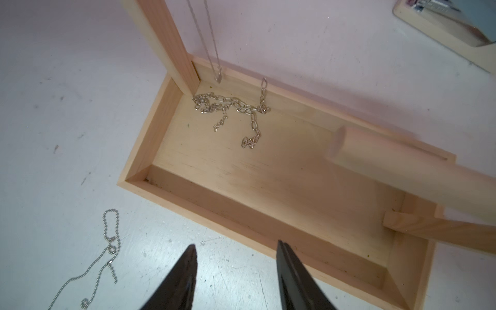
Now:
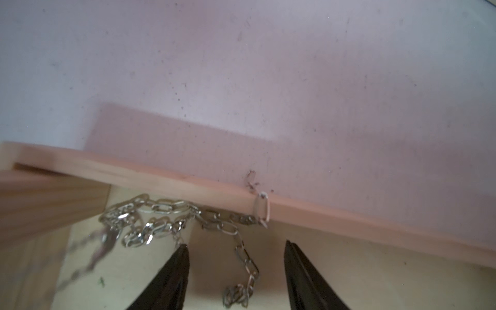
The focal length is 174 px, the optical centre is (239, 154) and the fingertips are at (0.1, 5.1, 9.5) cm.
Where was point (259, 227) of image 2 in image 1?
[263, 114]
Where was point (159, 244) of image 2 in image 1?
[215, 114]
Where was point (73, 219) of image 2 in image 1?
[182, 94]
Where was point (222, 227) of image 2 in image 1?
[246, 111]
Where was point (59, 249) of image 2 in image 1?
[174, 106]
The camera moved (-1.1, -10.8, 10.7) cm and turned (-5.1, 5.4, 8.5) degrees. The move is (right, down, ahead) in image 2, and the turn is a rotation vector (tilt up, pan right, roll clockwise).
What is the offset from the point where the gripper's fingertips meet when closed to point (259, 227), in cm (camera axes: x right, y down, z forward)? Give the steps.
Match in image 1: (263, 114)
Lens distortion: small, but non-square pixels can throw off triangulation
Depth by eye: about 10.5 cm
Right of the camera: about 1.2 cm
Down from the camera: about 4.1 cm
Offset = (right, down, depth) - fingertips = (1.2, 4.1, 10.5) - (0.1, 5.1, 9.5) = (1.1, -1.0, 1.0) cm
Between the fingers? maybe
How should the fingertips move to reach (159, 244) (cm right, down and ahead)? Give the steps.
Match in image 1: (215, 114)
Lens distortion: small
Without the rotation = (215, 114) rotated by (5.1, -5.4, -8.5) degrees = (190, 102)
Parallax in y = 102 - 244 = -142 px
Pixels from centre = 102 - 154 = -52 px
Depth = (focal length * move down - pixels from centre * move ahead) / parallax = (174 * (-10.8) - (-52) * 10.7) / (-142) = (-1879.2 - (-556.4)) / (-142) = -1322.8 / (-142) = 9.3 cm
Right of the camera: about -4.3 cm
Down from the camera: about 4.5 cm
Offset = (right, down, depth) - fingertips = (-4.3, 4.5, 9.3) - (0.1, 5.1, 9.5) = (-4.4, -0.6, -0.2) cm
Between the fingers? maybe
